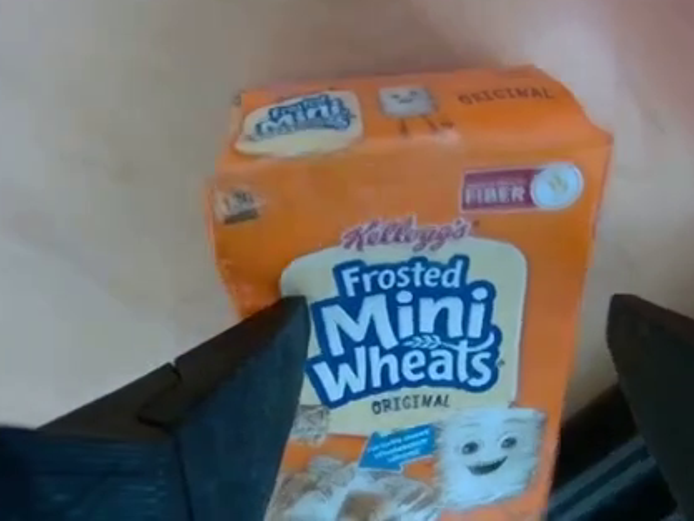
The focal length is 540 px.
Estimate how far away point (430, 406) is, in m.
0.106
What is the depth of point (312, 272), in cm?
9.2
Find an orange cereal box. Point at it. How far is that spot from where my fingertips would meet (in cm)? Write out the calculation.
Where the fingertips would meet: pixel (455, 316), depth ≈ 10.9 cm
Orange cereal box: pixel (406, 187), depth ≈ 8.7 cm
Ahead = object depth - fingertip depth = 8.7 - 10.9 = -2.2 cm
Right of the fingertips ≈ -1.0 cm
Down from the fingertips ≈ -2.4 cm
Total distance = √(ahead² + right² + down²) = √((-2.2)² + (-1.0)² + (-2.4)²) = 3.4 cm
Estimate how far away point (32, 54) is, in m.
0.101
